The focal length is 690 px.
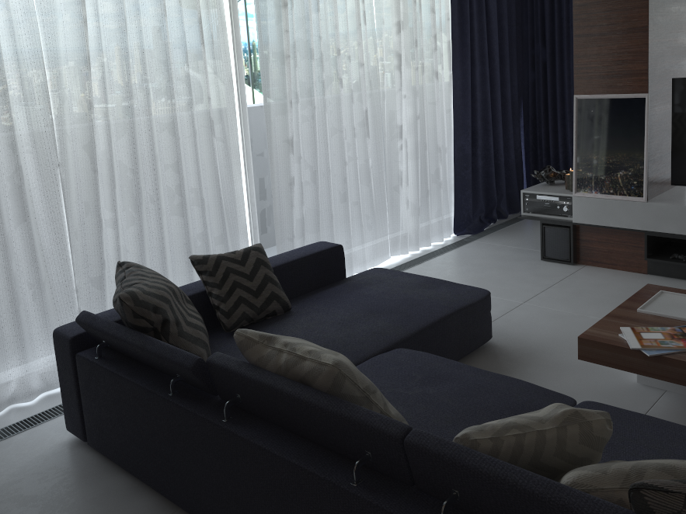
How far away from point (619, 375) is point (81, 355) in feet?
7.82

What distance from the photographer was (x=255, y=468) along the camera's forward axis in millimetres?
2115

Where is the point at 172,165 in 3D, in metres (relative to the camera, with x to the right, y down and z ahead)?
(-0.95, -0.51, 3.81)

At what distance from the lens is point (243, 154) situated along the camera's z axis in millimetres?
4266

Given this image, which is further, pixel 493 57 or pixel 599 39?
pixel 493 57

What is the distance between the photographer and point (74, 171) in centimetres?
346

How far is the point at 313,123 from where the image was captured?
444cm

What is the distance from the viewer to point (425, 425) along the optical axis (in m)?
2.35

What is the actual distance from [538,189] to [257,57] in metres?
2.28

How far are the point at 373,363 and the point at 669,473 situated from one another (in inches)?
57.1

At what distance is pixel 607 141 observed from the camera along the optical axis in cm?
451

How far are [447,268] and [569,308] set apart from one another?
1.11 m

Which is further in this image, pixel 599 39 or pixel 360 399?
pixel 599 39

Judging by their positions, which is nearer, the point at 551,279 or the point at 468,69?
the point at 551,279

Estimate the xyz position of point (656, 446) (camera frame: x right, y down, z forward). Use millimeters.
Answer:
(948, 569, 2141)

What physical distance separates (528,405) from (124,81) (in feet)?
8.23

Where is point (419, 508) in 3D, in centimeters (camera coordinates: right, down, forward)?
(19, 61, 175)

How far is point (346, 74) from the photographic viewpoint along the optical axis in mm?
4653

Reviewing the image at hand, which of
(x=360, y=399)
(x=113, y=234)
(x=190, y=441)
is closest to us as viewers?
(x=360, y=399)

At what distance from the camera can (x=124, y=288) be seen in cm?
272

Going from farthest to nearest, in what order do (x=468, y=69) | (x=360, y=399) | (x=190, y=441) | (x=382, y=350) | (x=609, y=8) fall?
(x=468, y=69), (x=609, y=8), (x=382, y=350), (x=190, y=441), (x=360, y=399)

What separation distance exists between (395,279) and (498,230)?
2370 millimetres

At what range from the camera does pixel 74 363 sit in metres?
2.89
